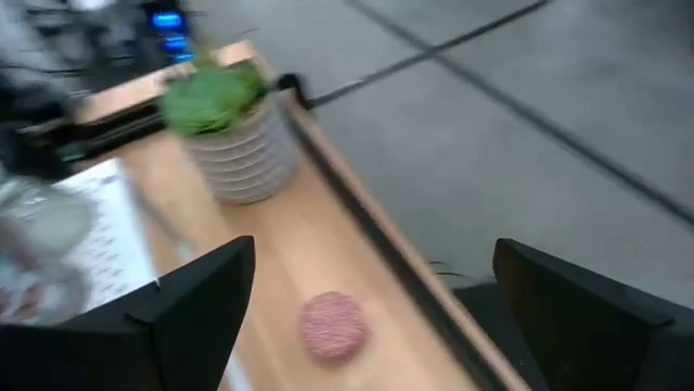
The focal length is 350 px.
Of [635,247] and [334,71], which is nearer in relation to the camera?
[635,247]

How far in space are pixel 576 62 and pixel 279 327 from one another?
7.870 feet

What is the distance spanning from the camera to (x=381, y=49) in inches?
89.62

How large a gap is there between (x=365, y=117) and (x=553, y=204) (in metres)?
0.98

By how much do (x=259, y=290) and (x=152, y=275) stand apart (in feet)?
0.54

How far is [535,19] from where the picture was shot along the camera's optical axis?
2.39 metres

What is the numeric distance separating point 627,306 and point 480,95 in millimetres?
2076

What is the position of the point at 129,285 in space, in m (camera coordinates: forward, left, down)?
(0.249, 0.153, 0.064)

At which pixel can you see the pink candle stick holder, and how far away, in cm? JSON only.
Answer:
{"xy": [332, 324], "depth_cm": 33.5}

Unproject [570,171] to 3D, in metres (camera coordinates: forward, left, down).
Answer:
(1.575, -1.020, -0.109)

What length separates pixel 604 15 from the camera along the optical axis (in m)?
2.33

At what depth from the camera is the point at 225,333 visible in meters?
0.09

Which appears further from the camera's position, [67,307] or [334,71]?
[334,71]

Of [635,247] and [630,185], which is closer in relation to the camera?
[635,247]

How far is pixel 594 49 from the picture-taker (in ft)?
6.96

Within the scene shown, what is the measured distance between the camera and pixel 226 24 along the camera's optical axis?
2.60 m

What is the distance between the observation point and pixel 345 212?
0.46 meters

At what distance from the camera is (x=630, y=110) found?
1784 mm
